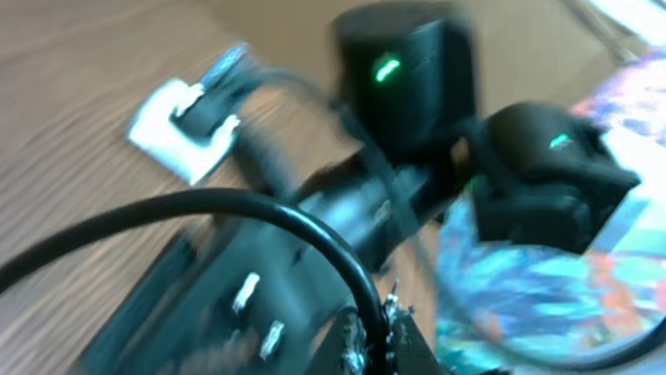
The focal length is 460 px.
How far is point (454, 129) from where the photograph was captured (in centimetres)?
23.3

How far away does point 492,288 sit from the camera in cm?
104.0

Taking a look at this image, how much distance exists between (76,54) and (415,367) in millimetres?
645

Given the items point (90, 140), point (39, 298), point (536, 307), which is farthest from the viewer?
point (536, 307)

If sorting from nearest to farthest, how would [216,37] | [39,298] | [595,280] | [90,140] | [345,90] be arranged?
[345,90] < [39,298] < [90,140] < [216,37] < [595,280]

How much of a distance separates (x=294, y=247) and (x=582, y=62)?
2.465ft

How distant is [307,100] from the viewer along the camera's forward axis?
884 mm

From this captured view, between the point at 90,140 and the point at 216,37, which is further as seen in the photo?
the point at 216,37

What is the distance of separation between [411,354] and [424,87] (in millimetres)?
162

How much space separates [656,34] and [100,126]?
32.36 inches

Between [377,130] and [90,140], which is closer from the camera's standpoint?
[377,130]

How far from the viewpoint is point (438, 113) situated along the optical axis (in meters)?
0.23

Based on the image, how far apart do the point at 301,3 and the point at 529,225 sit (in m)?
0.69

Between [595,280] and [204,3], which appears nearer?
[204,3]

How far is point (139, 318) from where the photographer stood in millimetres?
220

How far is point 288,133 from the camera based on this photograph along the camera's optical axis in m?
0.78

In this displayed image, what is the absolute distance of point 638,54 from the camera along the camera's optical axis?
0.71 meters

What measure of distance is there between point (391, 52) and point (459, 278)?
3.032 feet

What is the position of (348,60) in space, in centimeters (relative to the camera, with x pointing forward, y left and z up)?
(21.3, -0.8, 5.9)

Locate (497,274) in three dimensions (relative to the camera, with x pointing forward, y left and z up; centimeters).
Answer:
(101.6, -36.8, -19.5)

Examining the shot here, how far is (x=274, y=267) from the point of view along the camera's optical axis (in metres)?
0.18

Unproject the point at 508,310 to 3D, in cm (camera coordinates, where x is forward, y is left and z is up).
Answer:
(105.7, -41.0, -28.7)

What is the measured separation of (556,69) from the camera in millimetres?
761
